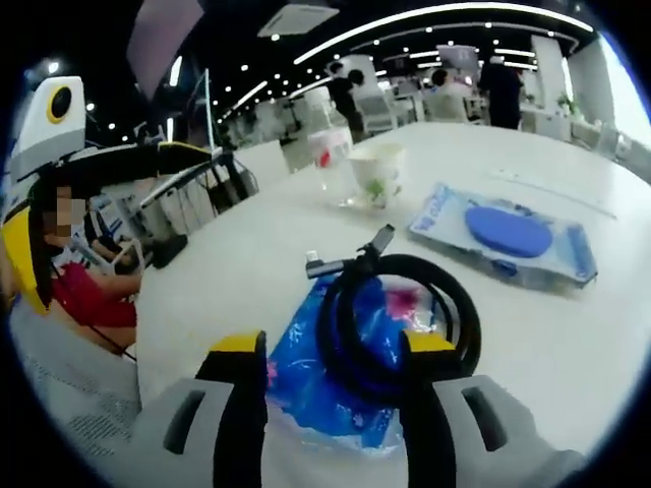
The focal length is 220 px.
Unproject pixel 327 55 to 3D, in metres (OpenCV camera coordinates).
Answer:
(-0.088, -4.250, 3.639)

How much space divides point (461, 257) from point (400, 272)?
0.081m

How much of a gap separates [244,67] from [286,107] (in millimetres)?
1419

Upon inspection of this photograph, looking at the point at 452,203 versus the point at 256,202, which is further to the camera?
the point at 256,202

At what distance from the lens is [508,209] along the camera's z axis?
0.195 meters

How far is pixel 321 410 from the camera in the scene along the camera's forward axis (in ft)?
0.279

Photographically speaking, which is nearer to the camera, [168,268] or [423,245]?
[423,245]

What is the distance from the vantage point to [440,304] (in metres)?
0.133

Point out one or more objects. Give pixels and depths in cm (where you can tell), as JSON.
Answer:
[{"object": "blue plastic packet", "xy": [305, 376], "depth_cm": 10.7}, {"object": "clear wrapper", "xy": [504, 234]}, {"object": "paper cup", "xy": [374, 175], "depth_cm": 23.1}, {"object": "red label", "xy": [328, 163], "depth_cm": 27.6}, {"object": "thin white strip", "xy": [554, 191]}]

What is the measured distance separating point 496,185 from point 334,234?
0.267 metres

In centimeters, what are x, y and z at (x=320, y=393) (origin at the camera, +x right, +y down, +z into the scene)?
(-0.5, 8.3, 9.4)

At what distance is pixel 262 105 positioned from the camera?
3.990 m

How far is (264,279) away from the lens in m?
0.227

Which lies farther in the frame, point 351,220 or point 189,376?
point 351,220

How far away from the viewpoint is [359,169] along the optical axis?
0.239 meters

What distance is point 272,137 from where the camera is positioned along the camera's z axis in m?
4.397

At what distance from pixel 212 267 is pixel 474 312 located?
31.3 centimetres

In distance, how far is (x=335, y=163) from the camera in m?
0.273
